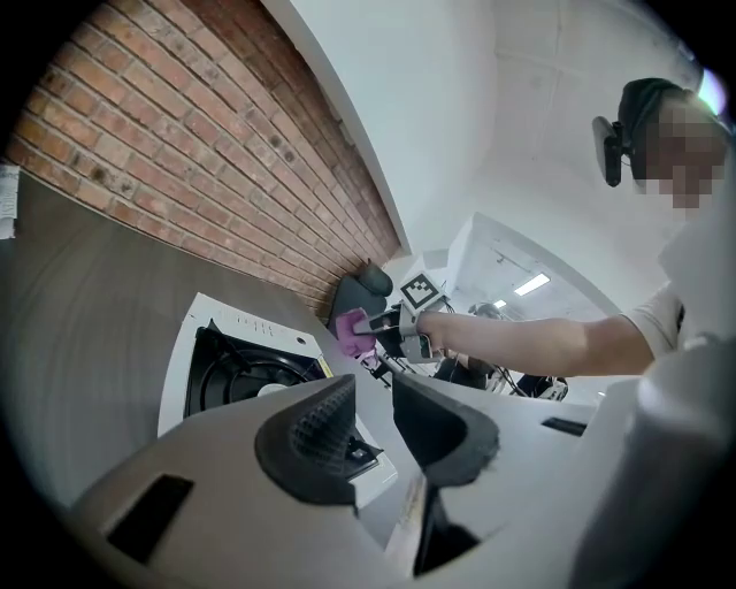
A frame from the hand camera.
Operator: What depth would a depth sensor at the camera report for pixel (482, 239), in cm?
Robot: ~295.0 centimeters
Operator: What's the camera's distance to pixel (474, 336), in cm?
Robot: ~25.5 centimeters
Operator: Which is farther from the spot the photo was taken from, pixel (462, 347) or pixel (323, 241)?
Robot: pixel (323, 241)
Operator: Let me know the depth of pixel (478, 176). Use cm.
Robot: ~142.7 centimeters
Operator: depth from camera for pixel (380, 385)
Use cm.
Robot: ~57.7 centimeters
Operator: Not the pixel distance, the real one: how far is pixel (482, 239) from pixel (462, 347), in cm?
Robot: ~350.0 centimeters
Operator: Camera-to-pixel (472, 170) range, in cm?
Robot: ~130.9 centimeters
